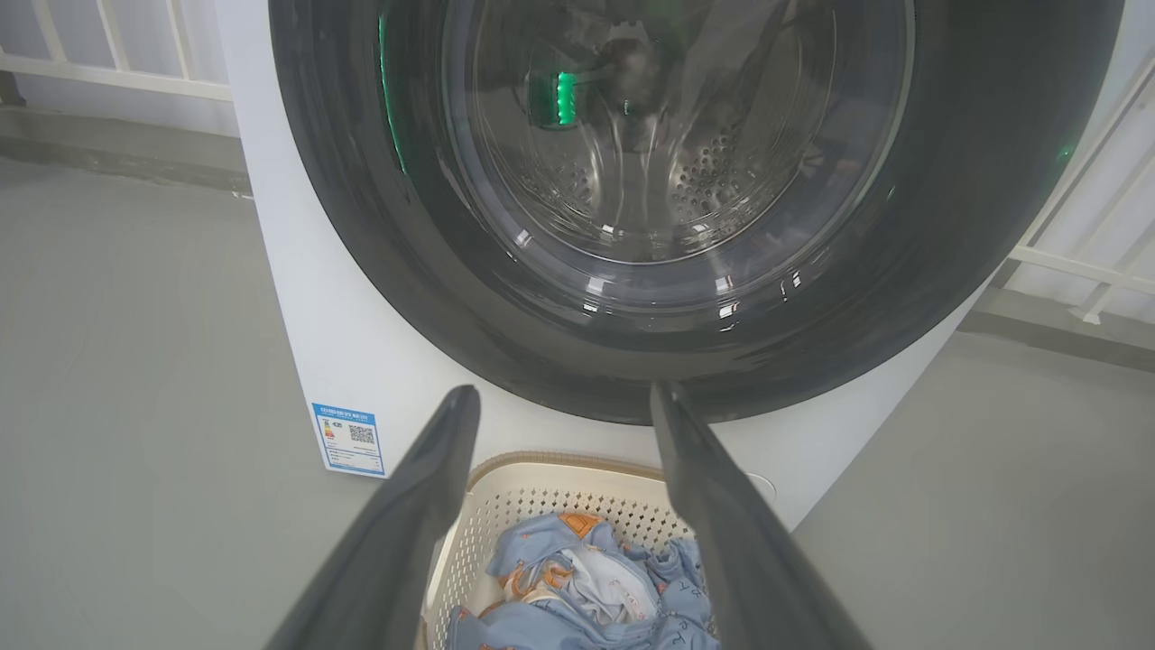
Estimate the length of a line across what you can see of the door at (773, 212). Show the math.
Actual size ≈ 44.3 cm
Endpoints: (326, 212), (1035, 212)
Size in pixels = 1035 - 326 = 709 px
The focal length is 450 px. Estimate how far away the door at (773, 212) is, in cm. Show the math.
Distance = focal length * actual size / size in pixels = 450 * 44.3 / 709 = 28.1 cm
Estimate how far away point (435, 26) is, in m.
0.26
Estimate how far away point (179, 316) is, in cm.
71.6
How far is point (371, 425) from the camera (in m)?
0.47
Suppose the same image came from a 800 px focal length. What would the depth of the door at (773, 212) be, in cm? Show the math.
Distance = focal length * actual size / size in pixels = 800 * 44.3 / 709 = 50.0 cm
